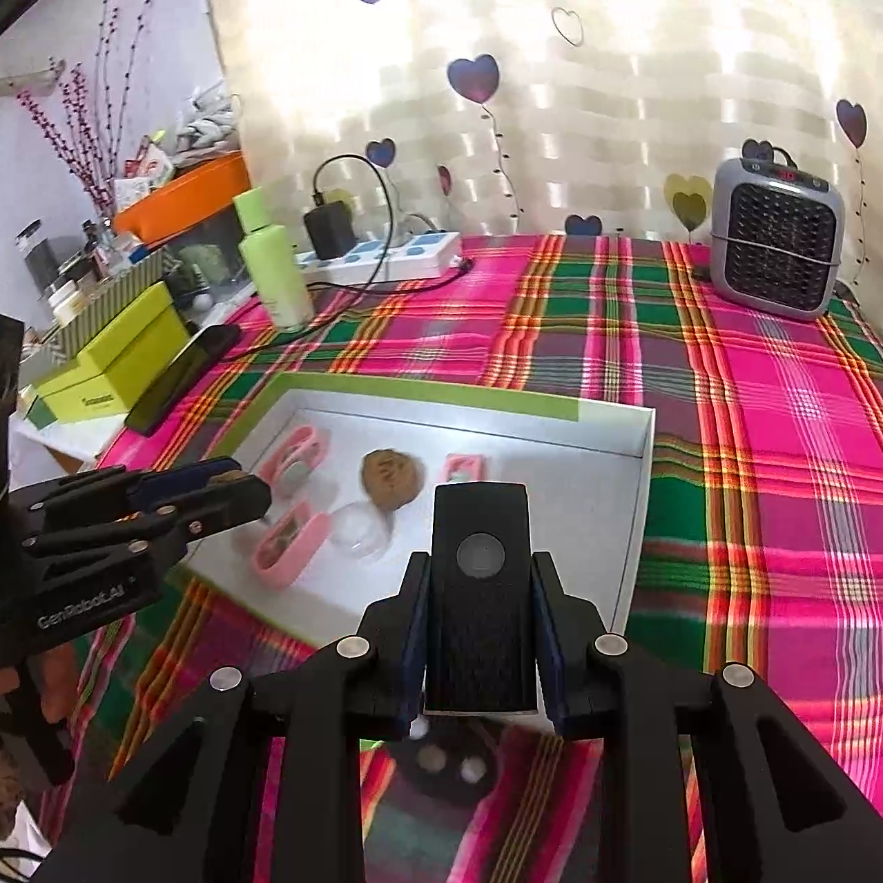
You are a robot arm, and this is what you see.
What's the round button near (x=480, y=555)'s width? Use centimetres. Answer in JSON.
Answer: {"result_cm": 1.2}
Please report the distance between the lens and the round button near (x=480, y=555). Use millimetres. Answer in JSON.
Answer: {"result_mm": 110}
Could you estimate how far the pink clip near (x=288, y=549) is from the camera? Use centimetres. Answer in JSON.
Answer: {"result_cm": 19.0}
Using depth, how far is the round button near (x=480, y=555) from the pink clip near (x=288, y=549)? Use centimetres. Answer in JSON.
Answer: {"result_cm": 12.4}
